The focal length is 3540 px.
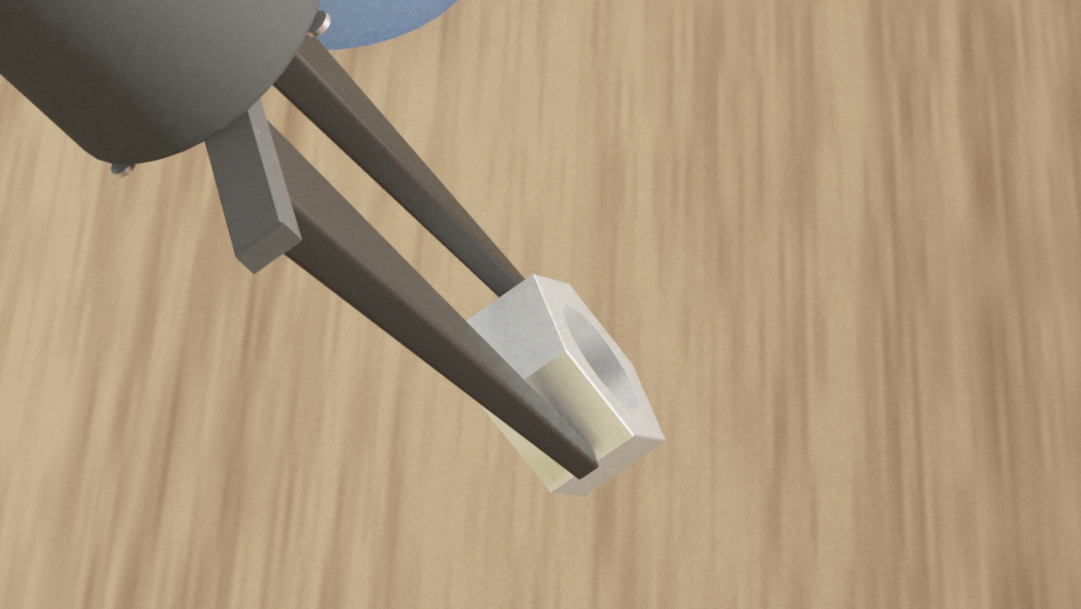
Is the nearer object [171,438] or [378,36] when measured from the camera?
[171,438]

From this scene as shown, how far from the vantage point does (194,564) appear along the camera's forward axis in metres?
0.948

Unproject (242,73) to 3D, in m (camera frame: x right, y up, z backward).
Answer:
(-0.051, 0.040, -0.610)

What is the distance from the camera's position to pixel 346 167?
3.458ft

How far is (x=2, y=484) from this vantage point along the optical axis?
96.8 cm

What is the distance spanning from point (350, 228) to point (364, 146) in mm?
63

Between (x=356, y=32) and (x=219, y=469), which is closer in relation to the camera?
(x=219, y=469)

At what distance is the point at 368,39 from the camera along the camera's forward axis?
109.0 cm

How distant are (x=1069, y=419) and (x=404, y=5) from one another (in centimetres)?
24.8

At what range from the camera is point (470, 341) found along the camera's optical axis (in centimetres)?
65.7

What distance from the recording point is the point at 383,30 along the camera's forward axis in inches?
42.90

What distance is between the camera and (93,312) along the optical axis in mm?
1013

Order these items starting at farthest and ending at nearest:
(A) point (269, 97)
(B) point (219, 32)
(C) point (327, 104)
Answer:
1. (A) point (269, 97)
2. (C) point (327, 104)
3. (B) point (219, 32)

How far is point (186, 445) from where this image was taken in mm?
978

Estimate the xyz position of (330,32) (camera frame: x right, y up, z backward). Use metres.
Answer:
(-0.064, 0.083, -1.085)

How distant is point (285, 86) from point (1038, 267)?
398 mm

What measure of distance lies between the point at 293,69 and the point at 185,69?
70 millimetres
